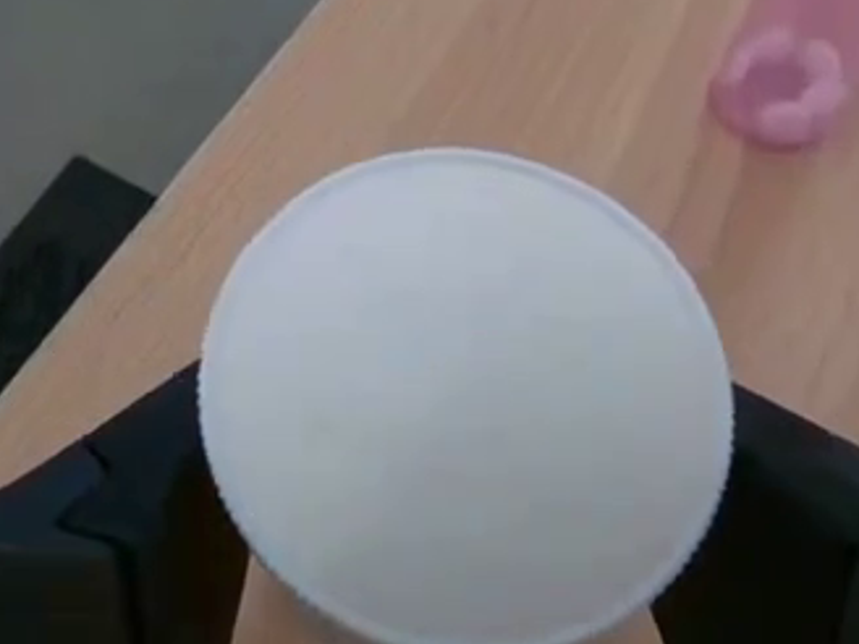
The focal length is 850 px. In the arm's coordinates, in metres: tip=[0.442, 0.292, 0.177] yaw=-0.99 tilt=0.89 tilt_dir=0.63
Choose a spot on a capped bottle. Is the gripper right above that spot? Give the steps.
Capped bottle: pixel (464, 401)
Spot straight below the gripper: (427, 369)
Gap right in the image ≈ 0.002 m
Gap up in the image ≈ -0.017 m
Image right, in the arm's axes = (cos(yaw), sin(yaw)) = (cos(-0.99), sin(-0.99)) = (0.549, -0.836)
Image up, in the arm's axes = (-sin(yaw), cos(yaw)) = (0.836, 0.549)
Move = gap right · image right + gap up · image up = 0.002 · (0.549, -0.836) + (-0.017) · (0.836, 0.549) = (-0.013, -0.011) m
Goal = tip + move = (0.442, 0.292) + (-0.013, -0.011) = (0.429, 0.281) m
Length of the move = √((-0.013)² + (-0.011)²) = 0.017 m
Lined up (within 0.02 m)? 0.017 < 0.02, so yes
